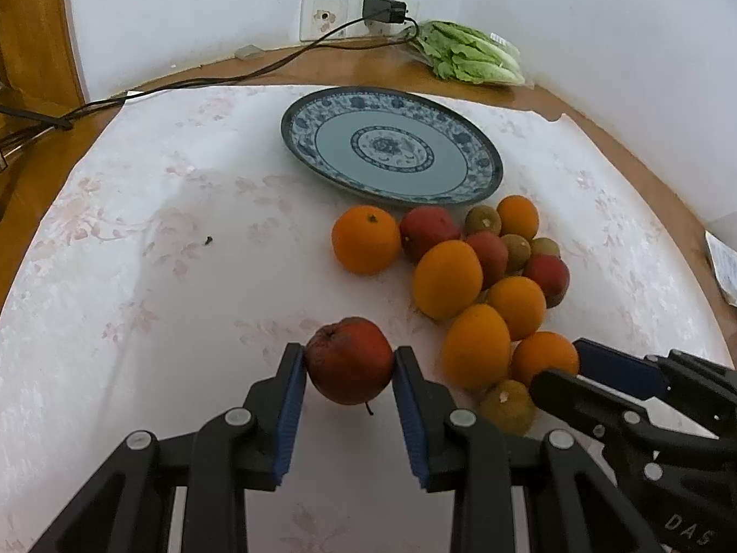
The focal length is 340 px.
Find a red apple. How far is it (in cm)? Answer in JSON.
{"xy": [349, 358], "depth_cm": 10.5}
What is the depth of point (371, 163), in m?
0.235
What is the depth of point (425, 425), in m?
0.077
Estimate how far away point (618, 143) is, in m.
0.450
